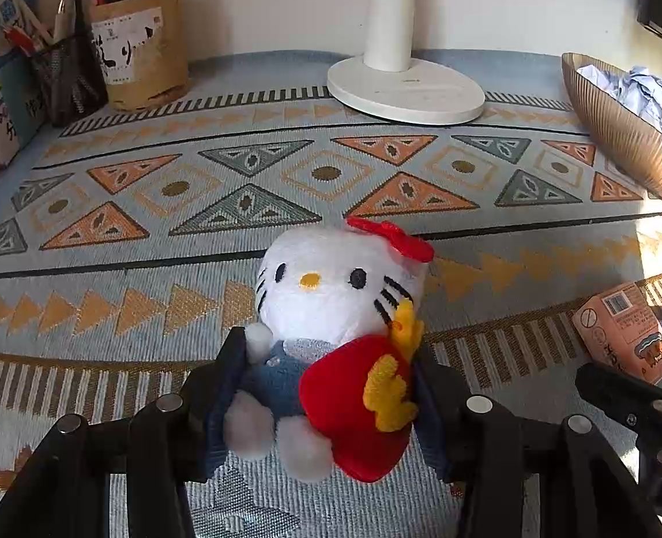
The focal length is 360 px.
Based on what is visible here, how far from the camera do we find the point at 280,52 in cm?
36.1

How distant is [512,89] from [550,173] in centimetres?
19.3

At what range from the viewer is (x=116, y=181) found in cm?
22.2

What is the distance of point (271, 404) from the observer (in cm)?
8.9

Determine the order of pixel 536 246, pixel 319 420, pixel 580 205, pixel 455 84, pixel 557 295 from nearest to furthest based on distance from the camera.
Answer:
1. pixel 319 420
2. pixel 557 295
3. pixel 536 246
4. pixel 580 205
5. pixel 455 84

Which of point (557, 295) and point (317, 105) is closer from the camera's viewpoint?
point (557, 295)

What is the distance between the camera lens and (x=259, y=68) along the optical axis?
35.3cm

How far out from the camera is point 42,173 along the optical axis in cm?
23.3

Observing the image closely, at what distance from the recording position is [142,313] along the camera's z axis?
15.4 centimetres

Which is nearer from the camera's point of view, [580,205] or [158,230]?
[158,230]

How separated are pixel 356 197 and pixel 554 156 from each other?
201 millimetres

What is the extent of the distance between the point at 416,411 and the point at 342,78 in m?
0.304

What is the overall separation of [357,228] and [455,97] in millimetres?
245

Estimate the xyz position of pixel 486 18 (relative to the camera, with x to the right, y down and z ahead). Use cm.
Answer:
(20.7, -32.1, 34.3)

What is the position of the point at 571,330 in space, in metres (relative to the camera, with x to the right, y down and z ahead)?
(0.124, 0.034, 0.151)

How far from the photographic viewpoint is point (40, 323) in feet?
0.469

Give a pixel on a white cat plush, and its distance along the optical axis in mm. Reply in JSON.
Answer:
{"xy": [332, 321], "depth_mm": 97}

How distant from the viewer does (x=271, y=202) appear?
207mm
